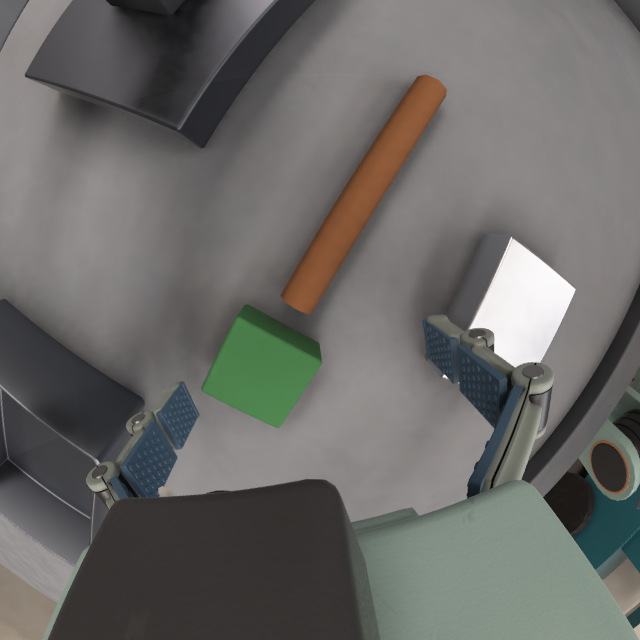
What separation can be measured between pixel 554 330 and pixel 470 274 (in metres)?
0.07

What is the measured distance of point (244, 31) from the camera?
99 mm

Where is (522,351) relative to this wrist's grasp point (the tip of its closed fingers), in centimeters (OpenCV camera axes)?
(13.4, -0.9, -0.4)

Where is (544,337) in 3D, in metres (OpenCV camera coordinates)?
(0.143, 0.011, 0.164)

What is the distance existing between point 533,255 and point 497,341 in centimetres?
5.5

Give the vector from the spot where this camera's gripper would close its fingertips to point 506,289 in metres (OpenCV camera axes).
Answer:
(0.113, -0.045, -0.017)

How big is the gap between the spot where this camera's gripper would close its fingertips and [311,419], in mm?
52

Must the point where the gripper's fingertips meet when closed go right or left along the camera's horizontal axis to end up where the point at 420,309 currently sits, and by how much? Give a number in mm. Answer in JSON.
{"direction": "right", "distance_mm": 70}

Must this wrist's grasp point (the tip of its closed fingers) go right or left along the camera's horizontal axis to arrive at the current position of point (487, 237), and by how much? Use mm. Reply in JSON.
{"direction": "right", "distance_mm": 110}

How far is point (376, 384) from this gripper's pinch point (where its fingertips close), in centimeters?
5.6

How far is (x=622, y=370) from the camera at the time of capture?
194 millimetres

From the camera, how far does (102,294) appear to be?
17.1cm

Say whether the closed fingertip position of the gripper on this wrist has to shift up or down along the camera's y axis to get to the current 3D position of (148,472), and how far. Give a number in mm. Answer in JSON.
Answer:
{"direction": "down", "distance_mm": 37}

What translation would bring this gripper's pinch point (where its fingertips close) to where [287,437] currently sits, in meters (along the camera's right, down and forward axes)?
(-0.014, 0.054, 0.039)

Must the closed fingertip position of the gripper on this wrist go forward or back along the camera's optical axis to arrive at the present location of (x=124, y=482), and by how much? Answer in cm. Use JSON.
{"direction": "back", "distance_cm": 7.2}

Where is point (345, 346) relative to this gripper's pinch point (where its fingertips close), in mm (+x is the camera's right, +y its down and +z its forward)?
(24, -12, 20)

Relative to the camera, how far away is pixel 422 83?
12.9 cm

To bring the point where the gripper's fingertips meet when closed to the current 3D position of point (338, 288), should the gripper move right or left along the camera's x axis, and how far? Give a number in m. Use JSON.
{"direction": "right", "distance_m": 0.019}

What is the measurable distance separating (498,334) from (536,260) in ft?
0.16

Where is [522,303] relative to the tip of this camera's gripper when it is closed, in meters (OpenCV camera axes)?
(0.126, -0.038, -0.014)
